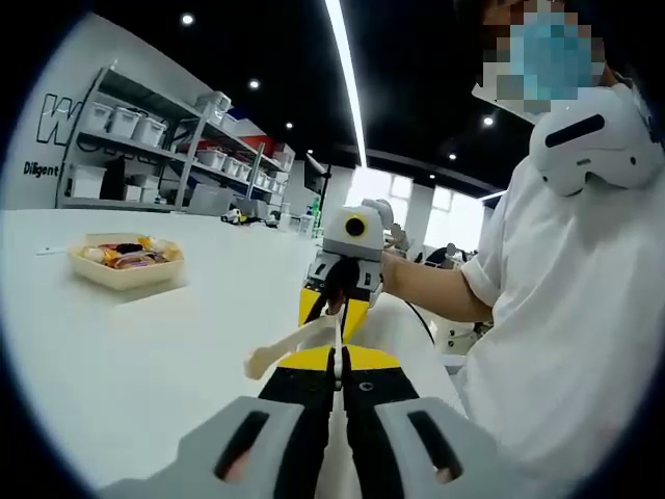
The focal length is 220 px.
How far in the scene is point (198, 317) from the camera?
0.635ft

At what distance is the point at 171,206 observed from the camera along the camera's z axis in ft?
5.861

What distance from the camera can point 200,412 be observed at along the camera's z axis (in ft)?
0.283

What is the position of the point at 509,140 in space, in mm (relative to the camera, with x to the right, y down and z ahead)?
(2674, -1689, 2275)

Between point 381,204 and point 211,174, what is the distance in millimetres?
2919

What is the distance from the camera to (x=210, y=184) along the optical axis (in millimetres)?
2641

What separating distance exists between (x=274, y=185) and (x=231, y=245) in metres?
3.548

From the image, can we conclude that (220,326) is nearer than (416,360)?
Yes

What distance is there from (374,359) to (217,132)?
10.031 ft

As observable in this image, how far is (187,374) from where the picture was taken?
11.2 centimetres

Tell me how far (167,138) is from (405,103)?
3.187 metres

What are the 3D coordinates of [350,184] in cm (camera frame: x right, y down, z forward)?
(33.5, -158.5, 514.0)

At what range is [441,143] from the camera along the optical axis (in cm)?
332.5

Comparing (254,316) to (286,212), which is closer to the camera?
(254,316)

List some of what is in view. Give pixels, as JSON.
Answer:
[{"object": "white tabletop", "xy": [135, 353]}, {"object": "white shirt", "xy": [561, 312]}]

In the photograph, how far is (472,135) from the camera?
265.8 centimetres

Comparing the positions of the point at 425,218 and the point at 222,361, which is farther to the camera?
the point at 425,218

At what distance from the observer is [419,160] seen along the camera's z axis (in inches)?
169.06
